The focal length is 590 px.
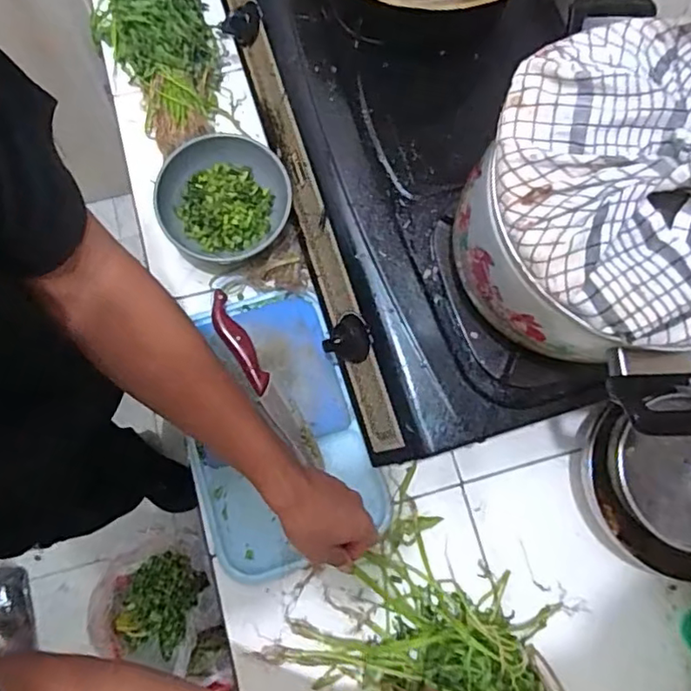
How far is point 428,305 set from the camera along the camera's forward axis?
623 millimetres

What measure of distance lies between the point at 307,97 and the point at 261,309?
0.829 ft

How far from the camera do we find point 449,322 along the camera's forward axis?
62.2cm

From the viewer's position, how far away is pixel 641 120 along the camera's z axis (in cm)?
41.2

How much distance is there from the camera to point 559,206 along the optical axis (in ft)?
1.394

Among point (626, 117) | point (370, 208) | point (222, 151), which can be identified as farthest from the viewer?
point (222, 151)

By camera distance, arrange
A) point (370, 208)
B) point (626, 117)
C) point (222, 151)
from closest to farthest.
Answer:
point (626, 117) < point (370, 208) < point (222, 151)

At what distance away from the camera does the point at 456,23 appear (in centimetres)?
66.2

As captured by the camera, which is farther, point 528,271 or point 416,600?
point 416,600

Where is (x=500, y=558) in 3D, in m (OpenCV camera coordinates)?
(0.172, 0.236, 0.706)

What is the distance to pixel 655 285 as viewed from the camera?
1.396 ft

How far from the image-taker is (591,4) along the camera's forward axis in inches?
19.72

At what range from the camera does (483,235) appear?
48.9cm

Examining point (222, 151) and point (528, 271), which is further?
point (222, 151)

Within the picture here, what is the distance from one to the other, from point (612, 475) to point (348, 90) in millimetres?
506

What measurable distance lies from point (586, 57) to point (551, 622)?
0.578 m

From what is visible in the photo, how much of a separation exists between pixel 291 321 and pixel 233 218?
5.62 inches

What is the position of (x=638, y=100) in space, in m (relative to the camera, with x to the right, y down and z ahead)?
(0.200, -0.170, 0.409)

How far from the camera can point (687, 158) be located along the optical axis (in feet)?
1.306

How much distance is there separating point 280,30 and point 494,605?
27.64 inches

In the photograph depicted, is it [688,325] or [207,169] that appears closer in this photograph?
[688,325]

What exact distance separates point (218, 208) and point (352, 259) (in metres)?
0.183

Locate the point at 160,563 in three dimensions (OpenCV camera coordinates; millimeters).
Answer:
(-337, 390, 1077)
